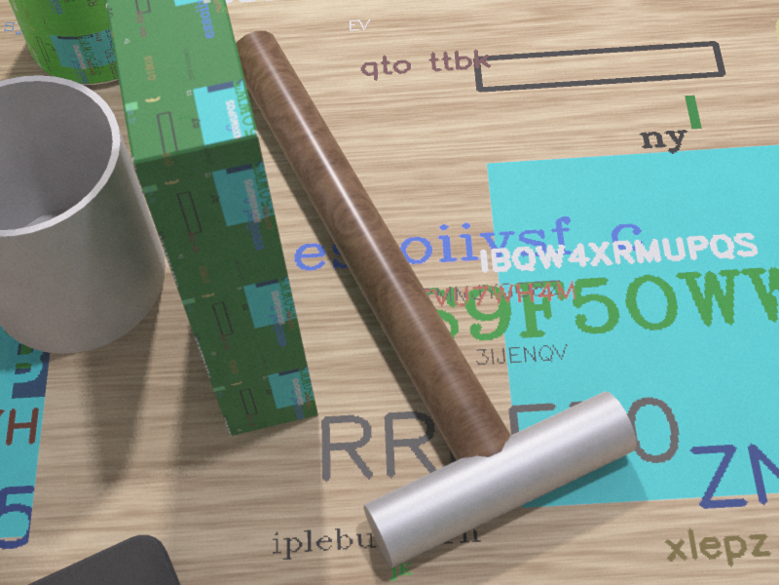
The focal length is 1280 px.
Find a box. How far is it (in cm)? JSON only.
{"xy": [212, 203], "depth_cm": 41.0}
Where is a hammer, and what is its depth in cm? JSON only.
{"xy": [426, 348], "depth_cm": 53.5}
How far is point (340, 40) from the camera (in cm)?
66.3
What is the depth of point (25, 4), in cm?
60.9
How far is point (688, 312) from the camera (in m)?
0.567
